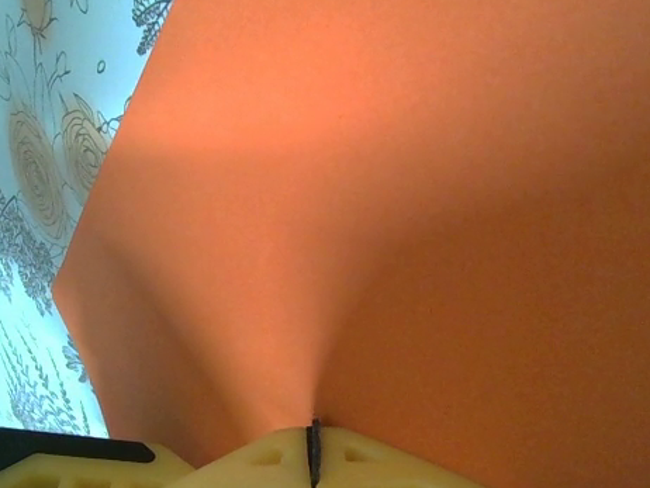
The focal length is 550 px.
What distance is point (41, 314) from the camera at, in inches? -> 8.0in, roughly.
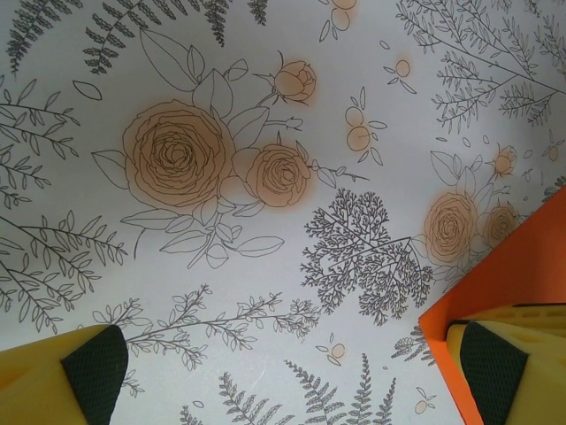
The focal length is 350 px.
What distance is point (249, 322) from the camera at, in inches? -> 5.8in, roughly.
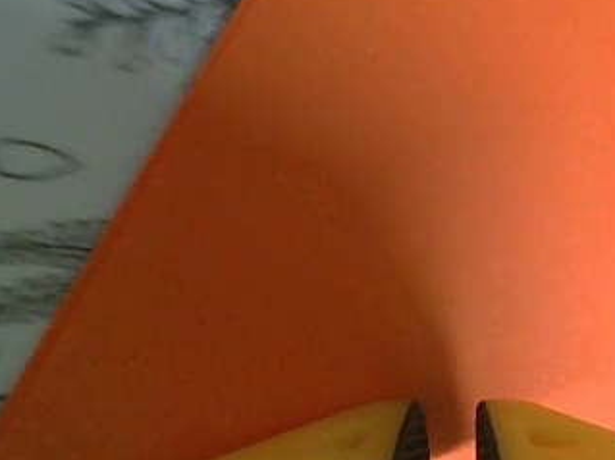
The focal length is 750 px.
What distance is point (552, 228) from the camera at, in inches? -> 3.6in, roughly.
